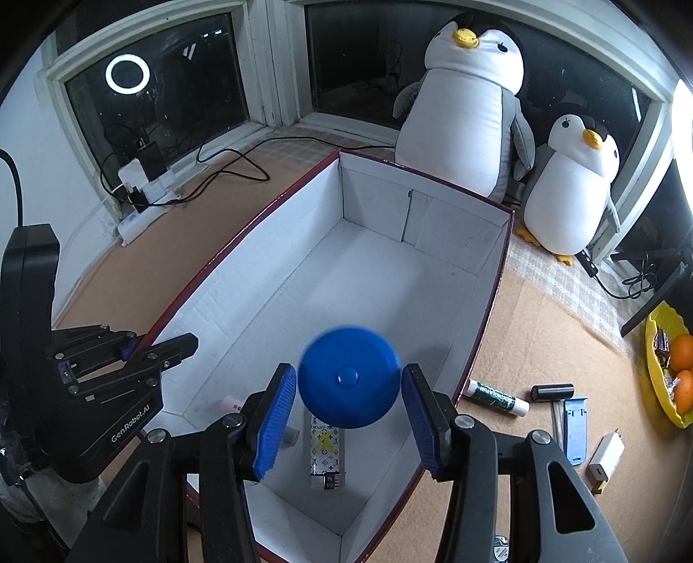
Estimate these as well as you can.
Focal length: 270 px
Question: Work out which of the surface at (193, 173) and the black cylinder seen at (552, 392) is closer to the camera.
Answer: The black cylinder seen at (552, 392) is the nearer one.

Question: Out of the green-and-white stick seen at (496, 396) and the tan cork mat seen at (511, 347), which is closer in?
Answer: The green-and-white stick sits closer.

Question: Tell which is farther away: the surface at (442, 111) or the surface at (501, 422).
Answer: That's the surface at (442, 111).

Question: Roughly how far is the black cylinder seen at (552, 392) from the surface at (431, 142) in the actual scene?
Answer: 0.326 meters or so.

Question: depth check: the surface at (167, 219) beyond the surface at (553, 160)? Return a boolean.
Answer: True

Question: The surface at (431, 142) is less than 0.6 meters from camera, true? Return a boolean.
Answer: True

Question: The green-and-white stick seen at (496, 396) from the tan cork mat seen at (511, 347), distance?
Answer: I'd say 0.067 meters.

